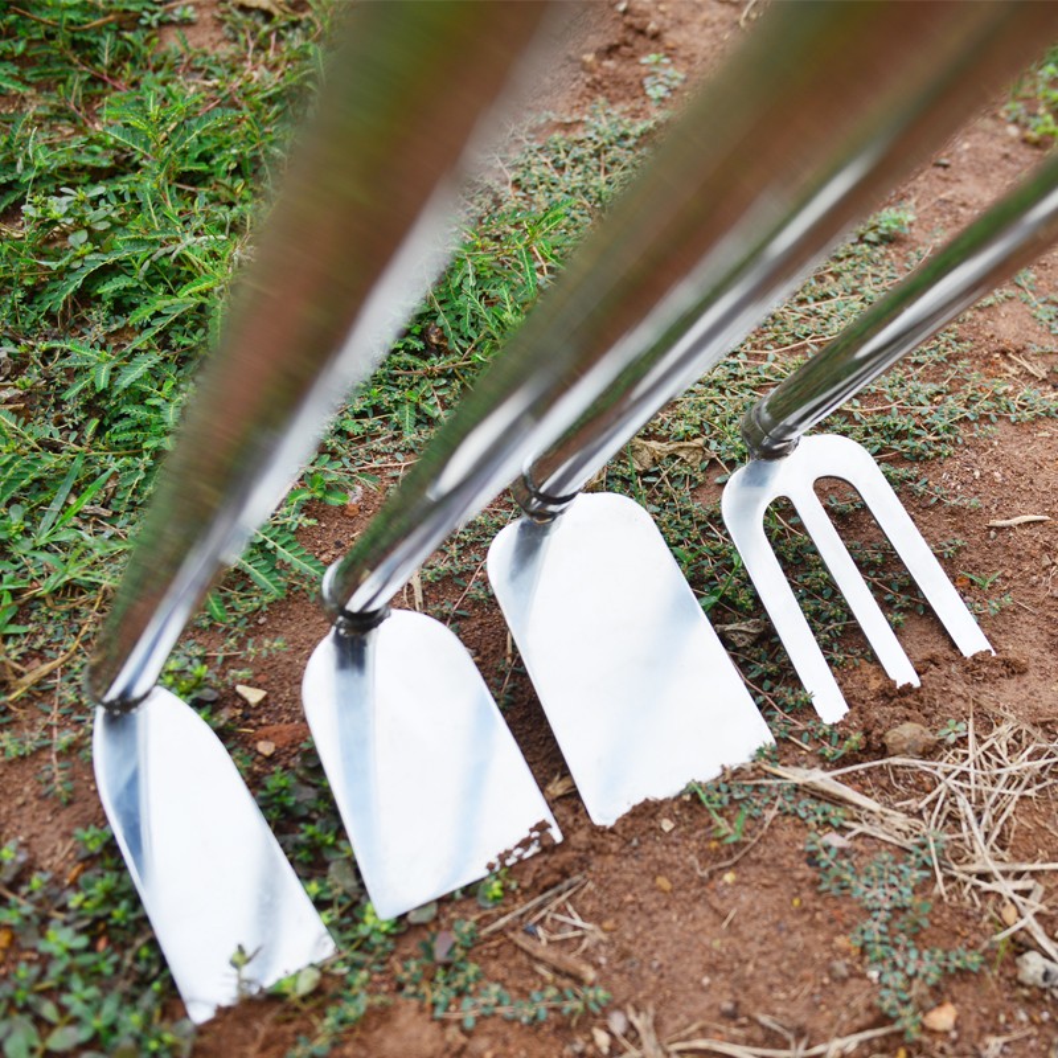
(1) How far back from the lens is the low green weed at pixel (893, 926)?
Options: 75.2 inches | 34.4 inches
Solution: 34.4 inches
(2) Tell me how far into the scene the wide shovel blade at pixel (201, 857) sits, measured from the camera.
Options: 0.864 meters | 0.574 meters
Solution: 0.864 meters
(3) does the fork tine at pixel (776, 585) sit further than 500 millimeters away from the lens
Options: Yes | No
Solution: Yes
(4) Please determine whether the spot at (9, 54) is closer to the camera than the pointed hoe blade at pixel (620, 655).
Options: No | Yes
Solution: No
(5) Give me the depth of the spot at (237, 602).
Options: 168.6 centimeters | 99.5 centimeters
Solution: 99.5 centimeters
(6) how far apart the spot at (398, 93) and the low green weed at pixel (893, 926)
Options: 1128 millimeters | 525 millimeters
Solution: 525 millimeters
